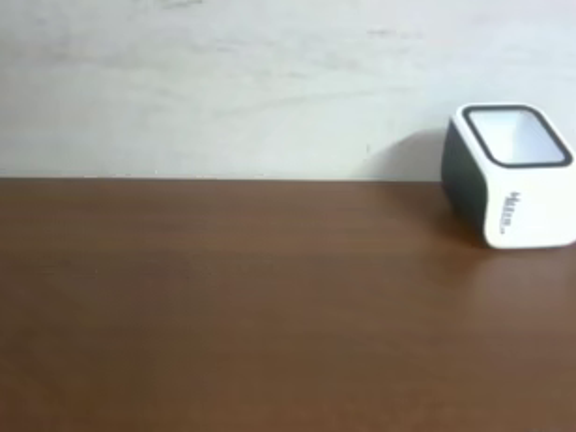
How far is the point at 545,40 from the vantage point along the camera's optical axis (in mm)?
607

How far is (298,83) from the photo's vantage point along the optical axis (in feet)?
1.978

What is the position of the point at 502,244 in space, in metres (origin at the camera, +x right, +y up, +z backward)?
(0.175, -0.024, -0.524)

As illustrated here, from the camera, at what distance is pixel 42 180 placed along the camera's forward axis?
1.996ft

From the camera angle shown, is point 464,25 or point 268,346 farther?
point 464,25

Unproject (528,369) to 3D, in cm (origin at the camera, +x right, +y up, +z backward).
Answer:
(14.8, -9.6, -38.8)

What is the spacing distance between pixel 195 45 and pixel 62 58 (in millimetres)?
128

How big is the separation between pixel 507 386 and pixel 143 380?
0.715 feet

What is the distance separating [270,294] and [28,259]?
7.80 inches

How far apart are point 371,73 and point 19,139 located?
0.356 m

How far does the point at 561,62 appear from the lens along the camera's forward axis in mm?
619

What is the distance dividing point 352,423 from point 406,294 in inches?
5.71

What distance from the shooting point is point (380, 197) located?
611 millimetres

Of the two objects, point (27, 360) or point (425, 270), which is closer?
point (27, 360)

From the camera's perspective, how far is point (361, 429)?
33.0 centimetres

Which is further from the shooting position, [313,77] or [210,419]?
[313,77]

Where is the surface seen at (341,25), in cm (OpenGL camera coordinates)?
(4.7, 17.5, -58.3)

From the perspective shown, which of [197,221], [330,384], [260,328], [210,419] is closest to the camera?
[210,419]

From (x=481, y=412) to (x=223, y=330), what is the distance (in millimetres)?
165

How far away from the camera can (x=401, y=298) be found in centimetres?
45.2

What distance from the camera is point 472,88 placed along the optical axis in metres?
0.621

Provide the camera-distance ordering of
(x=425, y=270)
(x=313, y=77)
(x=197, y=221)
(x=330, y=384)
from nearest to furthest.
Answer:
1. (x=330, y=384)
2. (x=425, y=270)
3. (x=197, y=221)
4. (x=313, y=77)

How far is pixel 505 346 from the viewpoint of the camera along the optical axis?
16.00 inches
